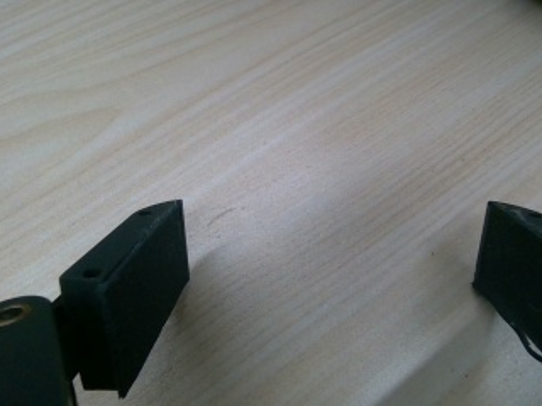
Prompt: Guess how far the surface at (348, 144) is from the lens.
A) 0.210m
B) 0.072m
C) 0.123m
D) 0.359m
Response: C

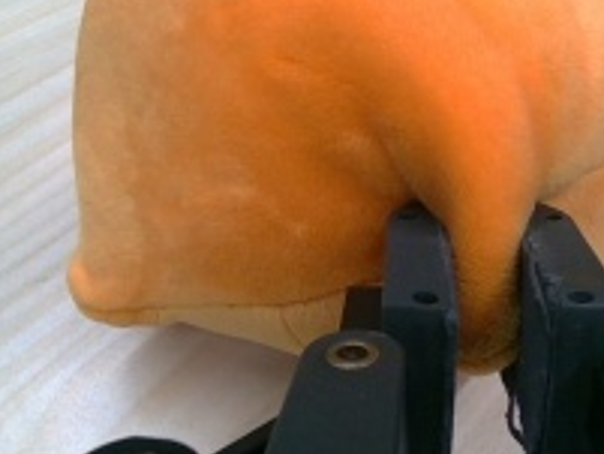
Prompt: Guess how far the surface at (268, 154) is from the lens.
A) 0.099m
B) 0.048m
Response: A

